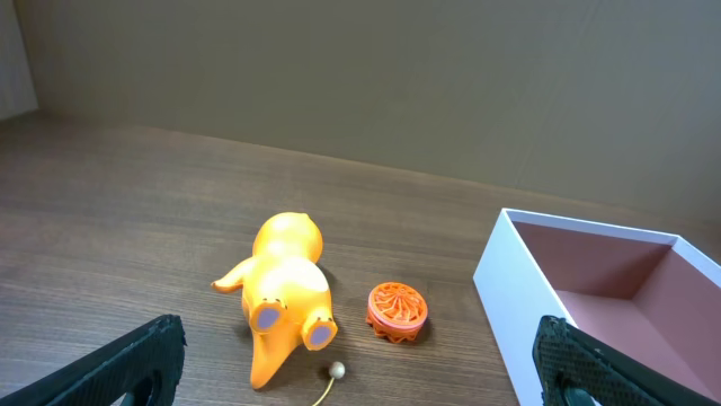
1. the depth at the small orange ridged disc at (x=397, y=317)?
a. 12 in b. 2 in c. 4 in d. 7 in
a.
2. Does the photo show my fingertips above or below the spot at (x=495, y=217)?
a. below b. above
a.
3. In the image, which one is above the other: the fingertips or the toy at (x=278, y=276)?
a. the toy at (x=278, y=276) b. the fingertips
a.
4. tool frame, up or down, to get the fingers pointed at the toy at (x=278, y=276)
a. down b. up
a.
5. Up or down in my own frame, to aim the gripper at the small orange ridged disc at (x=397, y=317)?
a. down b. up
a.
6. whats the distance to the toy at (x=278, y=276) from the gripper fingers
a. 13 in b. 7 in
b.
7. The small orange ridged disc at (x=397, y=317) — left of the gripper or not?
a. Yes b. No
b.
